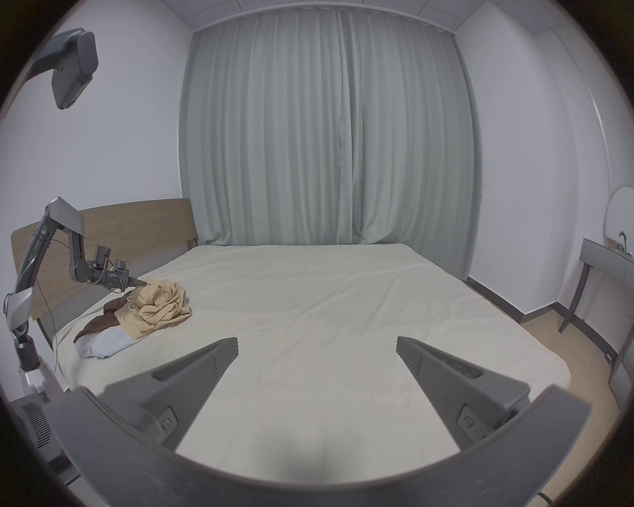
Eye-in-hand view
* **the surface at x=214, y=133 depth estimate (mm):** 1182
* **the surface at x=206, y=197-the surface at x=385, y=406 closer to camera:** surface at x=385, y=406
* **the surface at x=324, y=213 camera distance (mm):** 1428
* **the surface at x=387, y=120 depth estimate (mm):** 1102
